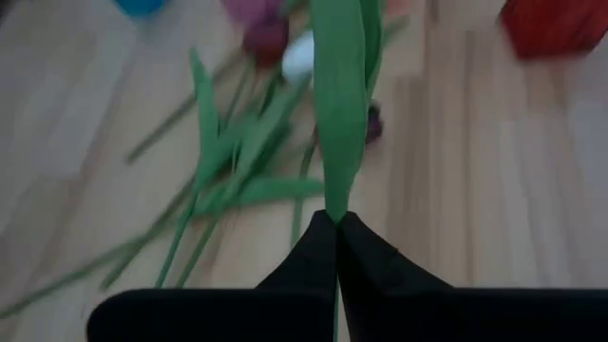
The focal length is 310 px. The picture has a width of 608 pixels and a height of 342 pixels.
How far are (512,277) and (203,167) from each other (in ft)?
0.69

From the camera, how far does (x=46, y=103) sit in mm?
298

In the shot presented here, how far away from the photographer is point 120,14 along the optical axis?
0.33 metres

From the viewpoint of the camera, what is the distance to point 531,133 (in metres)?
0.21

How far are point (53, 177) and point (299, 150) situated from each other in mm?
215

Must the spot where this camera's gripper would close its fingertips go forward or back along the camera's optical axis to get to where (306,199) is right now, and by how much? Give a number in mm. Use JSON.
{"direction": "forward", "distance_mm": 107}

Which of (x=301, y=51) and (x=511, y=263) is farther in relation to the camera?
(x=301, y=51)

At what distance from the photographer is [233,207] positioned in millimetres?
223

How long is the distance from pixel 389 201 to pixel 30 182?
11.80 inches

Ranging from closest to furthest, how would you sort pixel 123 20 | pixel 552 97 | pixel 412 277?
pixel 412 277 < pixel 552 97 < pixel 123 20

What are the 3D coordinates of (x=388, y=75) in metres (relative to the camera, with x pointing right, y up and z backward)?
(0.064, 0.076, -0.243)

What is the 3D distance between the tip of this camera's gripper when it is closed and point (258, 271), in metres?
0.11

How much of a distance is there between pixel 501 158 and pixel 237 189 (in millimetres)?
179

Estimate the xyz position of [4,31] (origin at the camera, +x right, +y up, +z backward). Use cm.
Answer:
(-34.5, 16.0, -35.1)

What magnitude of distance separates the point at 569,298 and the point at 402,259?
0.04 m

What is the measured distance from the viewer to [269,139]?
0.22 metres

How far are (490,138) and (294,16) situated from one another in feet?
0.64

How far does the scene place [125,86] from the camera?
0.29 meters

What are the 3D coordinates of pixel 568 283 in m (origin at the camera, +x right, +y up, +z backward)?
(0.148, -0.063, -0.172)

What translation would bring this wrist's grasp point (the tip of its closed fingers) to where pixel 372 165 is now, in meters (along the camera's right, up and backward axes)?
(0.036, 0.023, -0.108)

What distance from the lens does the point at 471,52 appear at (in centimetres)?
23.8

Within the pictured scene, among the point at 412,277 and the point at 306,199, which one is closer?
the point at 412,277

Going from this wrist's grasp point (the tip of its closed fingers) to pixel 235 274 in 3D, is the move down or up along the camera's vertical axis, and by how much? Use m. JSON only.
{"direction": "down", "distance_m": 0.050}

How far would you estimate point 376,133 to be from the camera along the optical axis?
21.7 cm

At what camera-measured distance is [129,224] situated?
9.18 inches

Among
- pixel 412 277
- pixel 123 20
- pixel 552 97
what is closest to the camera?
pixel 412 277

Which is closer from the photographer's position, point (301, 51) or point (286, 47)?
point (301, 51)
